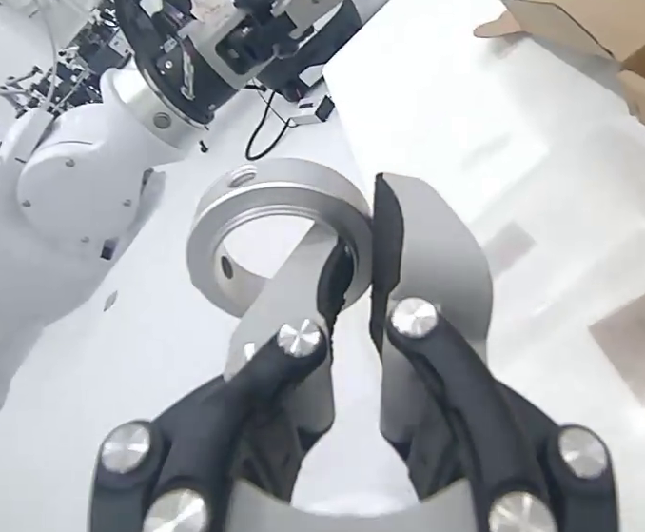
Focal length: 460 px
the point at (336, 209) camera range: 117 mm.
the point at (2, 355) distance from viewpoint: 458 mm.
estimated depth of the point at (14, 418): 3210 mm.
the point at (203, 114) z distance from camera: 327 mm.
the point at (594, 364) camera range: 271 mm.
